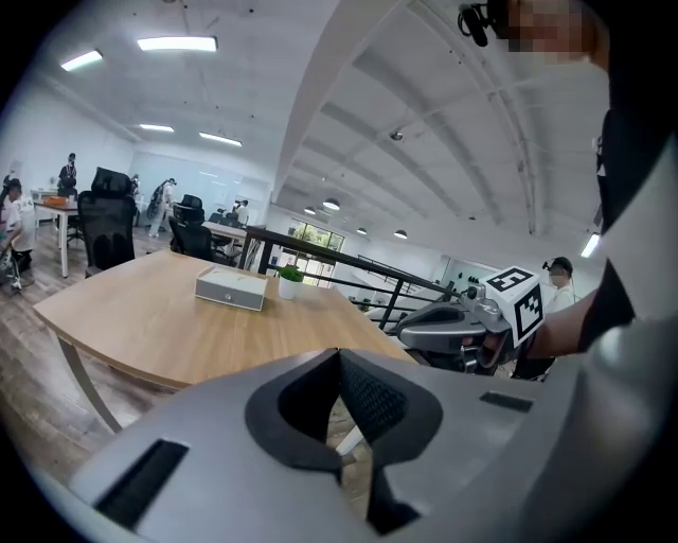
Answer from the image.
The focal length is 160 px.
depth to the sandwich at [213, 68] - sandwich not found
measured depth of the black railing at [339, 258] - 1.30 meters
